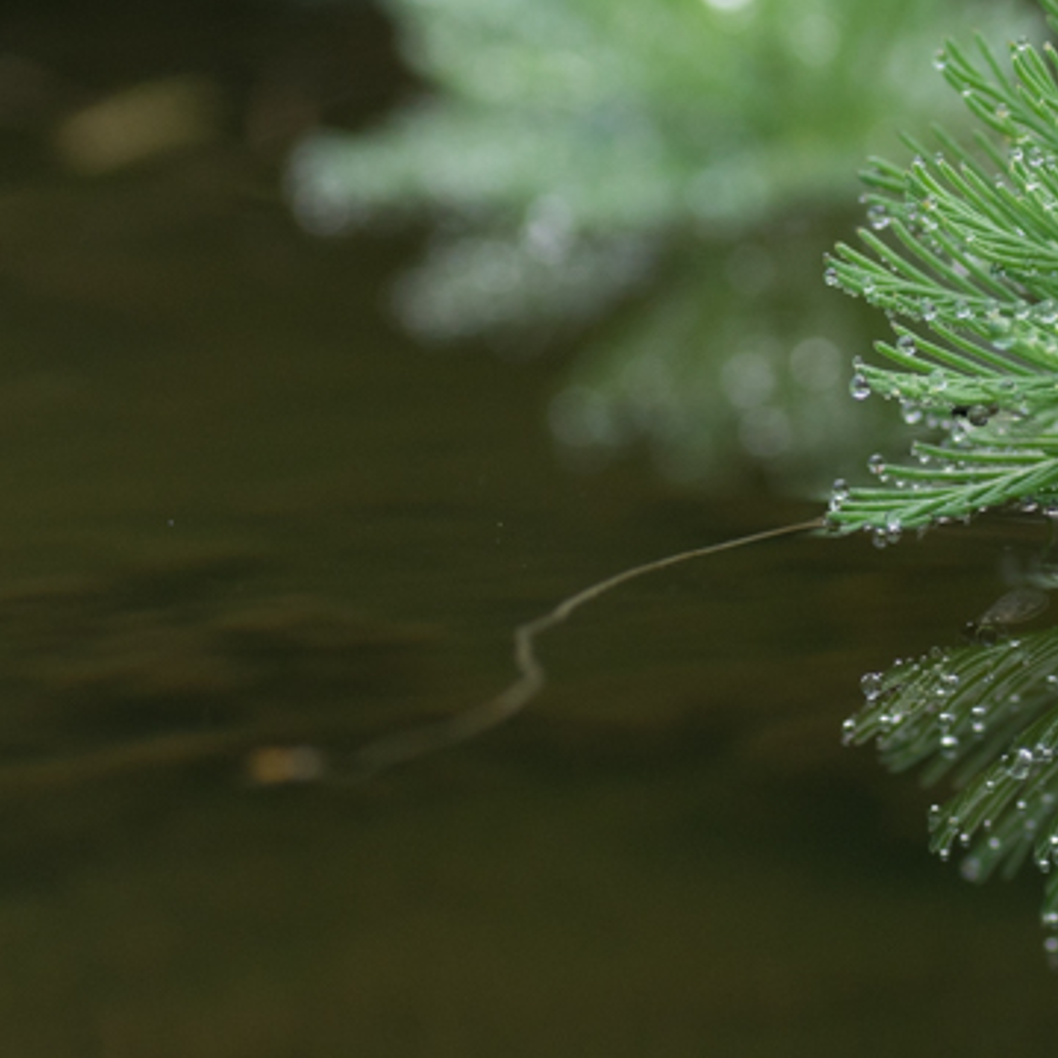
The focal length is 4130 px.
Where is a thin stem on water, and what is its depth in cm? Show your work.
Pixel: (489, 706)
Opposite edges: (265, 786), (821, 518)
Size in the image = sqrt((821 - 265)^2 + (786 - 518)^2) = 617 px
True size: about 3.3 cm
Distance = focal length * true size / size in the image = 4130 * 3.3 / 617 = 22.1 cm
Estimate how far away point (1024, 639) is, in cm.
22.9
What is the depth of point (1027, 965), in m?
0.202
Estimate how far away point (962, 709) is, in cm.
22.2
